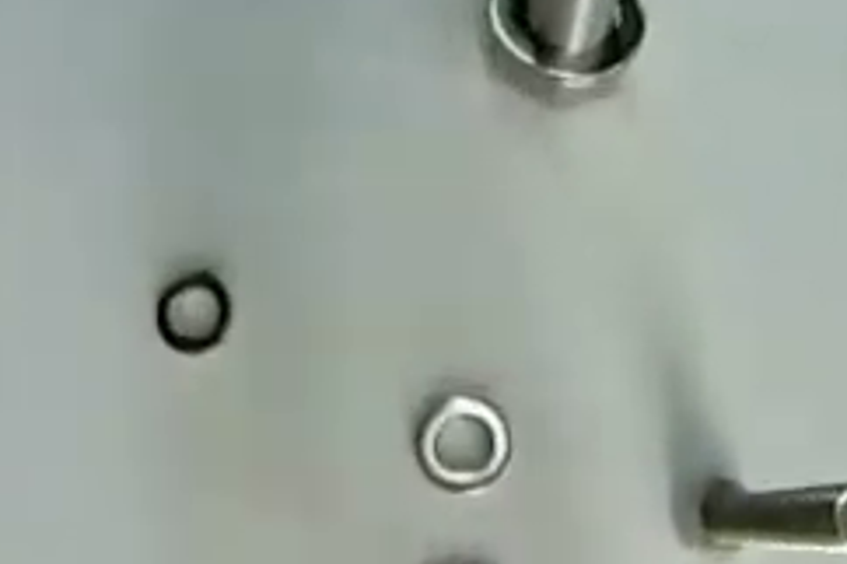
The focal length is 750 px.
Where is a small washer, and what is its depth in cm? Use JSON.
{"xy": [463, 418], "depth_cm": 14.9}
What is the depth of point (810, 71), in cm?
16.9
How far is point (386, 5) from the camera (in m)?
0.18
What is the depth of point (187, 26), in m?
0.18
